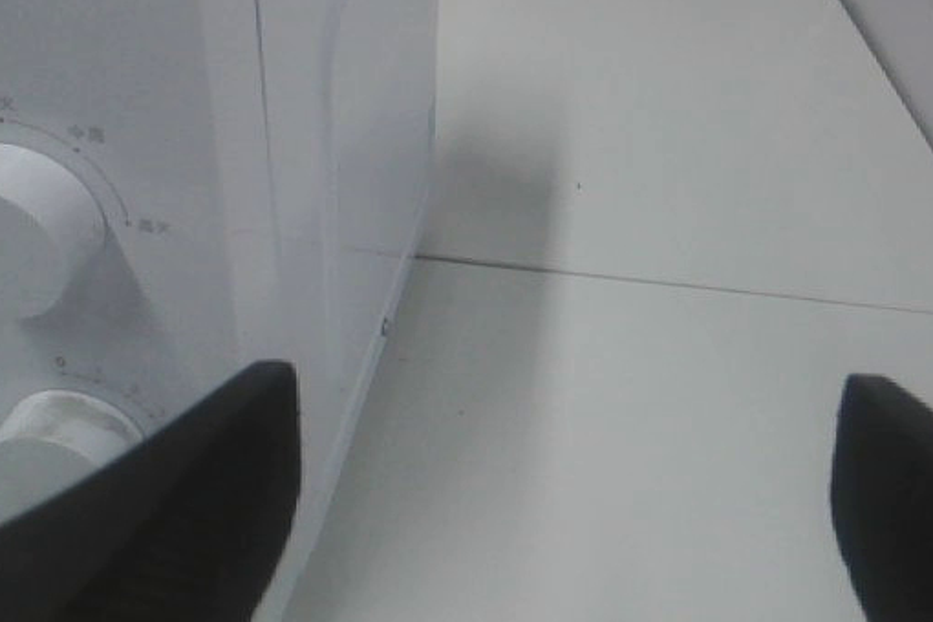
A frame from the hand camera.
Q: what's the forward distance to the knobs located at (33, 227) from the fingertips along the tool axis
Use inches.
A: Still 3.2 in.
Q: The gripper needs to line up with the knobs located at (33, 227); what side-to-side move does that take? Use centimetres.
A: Estimate: 11.3 cm to the left.
